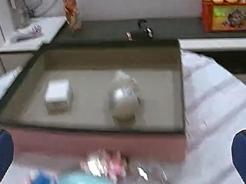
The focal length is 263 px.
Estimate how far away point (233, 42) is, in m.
1.17
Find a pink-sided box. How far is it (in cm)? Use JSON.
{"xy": [100, 143], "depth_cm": 31.6}
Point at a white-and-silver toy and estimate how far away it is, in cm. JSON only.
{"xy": [124, 98], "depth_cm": 36.7}
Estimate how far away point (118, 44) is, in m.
0.51
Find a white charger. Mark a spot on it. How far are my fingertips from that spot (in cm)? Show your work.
Where the fingertips would meet: at (122, 129), depth ≈ 12.9 cm
White charger: at (58, 96), depth ≈ 42.0 cm
Forward = object depth - fingertip depth = 42.0 - 12.9 = 29.1 cm
Right of the fingertips ≈ -10.3 cm
Down from the fingertips ≈ 2.7 cm
Straight-line distance = sqrt(forward^2 + right^2 + down^2) = sqrt(29.1^2 + (-10.3)^2 + 2.7^2) = 31.0 cm
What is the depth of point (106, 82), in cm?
47.7
